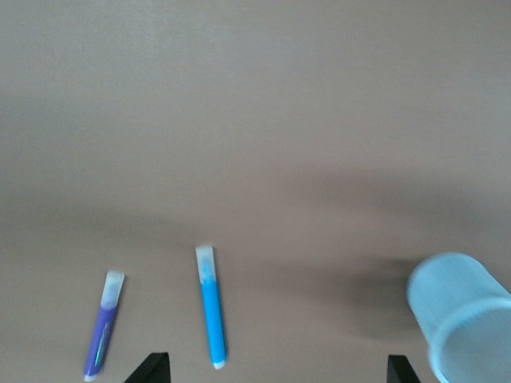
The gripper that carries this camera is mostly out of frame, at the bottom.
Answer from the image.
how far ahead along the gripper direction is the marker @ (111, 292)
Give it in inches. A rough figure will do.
8 inches from the fingertips.
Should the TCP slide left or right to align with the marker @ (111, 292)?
The answer is left.
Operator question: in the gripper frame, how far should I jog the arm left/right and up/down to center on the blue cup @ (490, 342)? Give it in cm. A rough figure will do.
It's 18 centimeters to the right and 6 centimeters down.
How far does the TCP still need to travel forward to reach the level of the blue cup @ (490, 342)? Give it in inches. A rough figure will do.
I'd say 6 inches.
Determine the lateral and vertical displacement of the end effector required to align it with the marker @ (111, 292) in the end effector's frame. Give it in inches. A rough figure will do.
In gripper coordinates, pointing the fingers straight at the marker @ (111, 292) calls for a shift of 7 inches to the left and 1 inch down.
